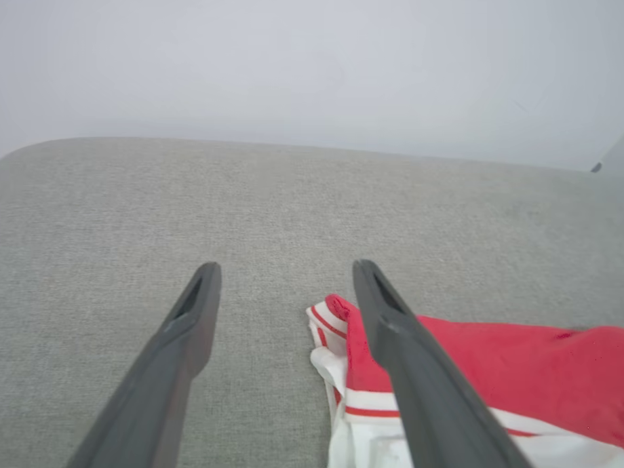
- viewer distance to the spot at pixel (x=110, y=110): 497 millimetres
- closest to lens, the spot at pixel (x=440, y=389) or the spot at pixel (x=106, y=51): The spot at pixel (x=440, y=389)
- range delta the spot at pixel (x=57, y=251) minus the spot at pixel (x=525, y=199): -123 millimetres
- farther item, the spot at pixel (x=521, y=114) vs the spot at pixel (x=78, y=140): The spot at pixel (x=521, y=114)
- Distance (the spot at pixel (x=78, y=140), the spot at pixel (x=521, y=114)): 712 millimetres
